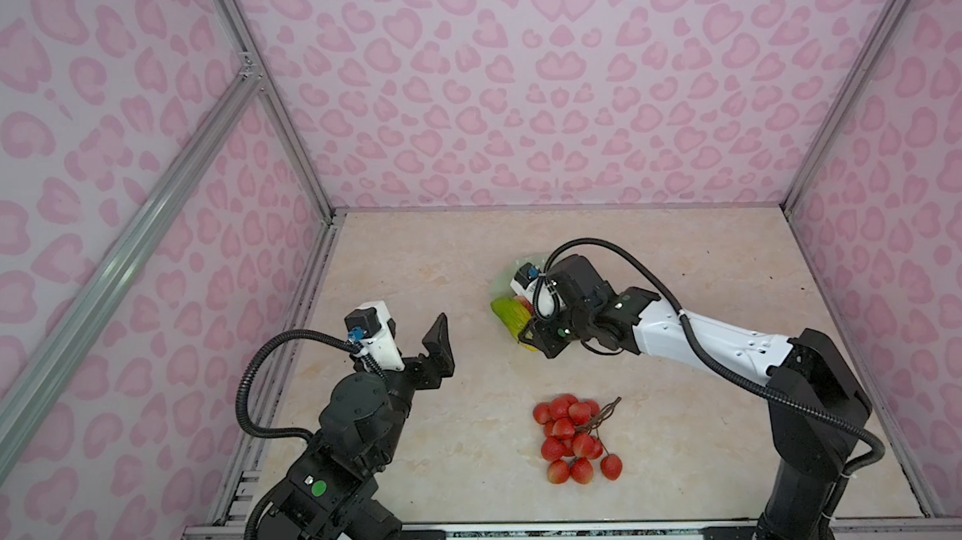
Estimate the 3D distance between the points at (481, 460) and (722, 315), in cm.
57.7
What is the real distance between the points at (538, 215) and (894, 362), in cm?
80.4
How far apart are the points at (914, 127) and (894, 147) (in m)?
0.053
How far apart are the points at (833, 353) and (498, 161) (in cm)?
83.0
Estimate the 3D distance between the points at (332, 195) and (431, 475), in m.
0.750
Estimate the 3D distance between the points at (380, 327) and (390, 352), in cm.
3.4
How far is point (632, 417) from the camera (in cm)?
89.4
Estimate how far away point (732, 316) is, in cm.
104.0
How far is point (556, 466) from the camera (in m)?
0.809
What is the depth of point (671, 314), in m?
0.602
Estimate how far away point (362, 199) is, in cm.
125.2
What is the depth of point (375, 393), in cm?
51.6
